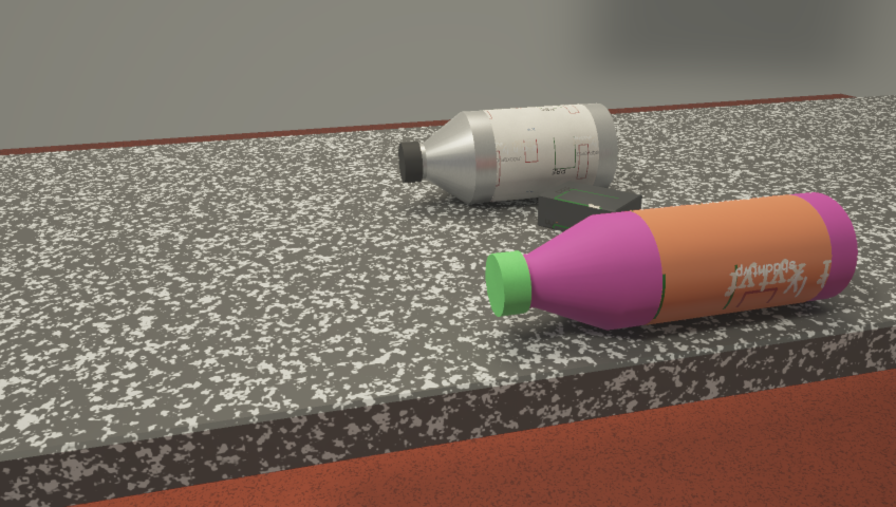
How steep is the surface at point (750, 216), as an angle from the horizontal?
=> 23 deg
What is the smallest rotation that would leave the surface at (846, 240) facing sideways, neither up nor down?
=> 29 deg
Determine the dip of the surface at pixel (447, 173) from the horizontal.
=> 80 deg
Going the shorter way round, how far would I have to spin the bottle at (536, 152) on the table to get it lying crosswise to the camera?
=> 13 deg
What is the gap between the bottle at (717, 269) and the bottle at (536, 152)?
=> 5.5 inches
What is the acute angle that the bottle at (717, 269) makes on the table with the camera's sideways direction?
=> 14 deg
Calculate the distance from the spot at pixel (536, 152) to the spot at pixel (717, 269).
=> 7.8 inches
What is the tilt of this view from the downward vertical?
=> 67 deg
